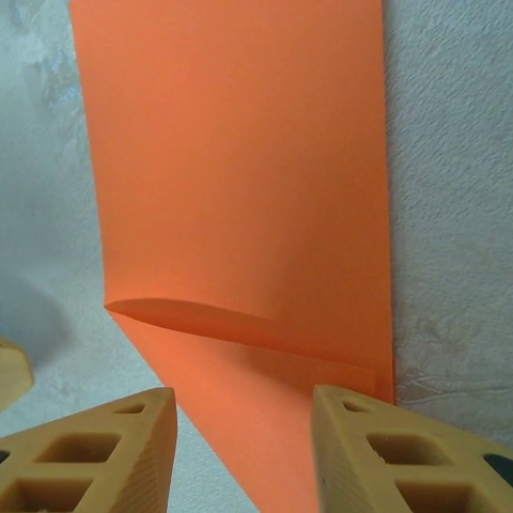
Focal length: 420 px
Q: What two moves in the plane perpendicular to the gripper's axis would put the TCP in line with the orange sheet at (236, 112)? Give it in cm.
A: 0.3 centimeters left / 5.7 centimeters up.
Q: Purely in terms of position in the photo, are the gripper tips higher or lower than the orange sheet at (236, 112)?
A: Lower.
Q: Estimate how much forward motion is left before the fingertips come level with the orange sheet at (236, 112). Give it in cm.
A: About 4.0 centimeters.
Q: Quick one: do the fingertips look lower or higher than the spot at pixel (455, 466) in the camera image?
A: Higher.
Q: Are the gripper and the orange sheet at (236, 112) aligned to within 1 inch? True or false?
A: False.
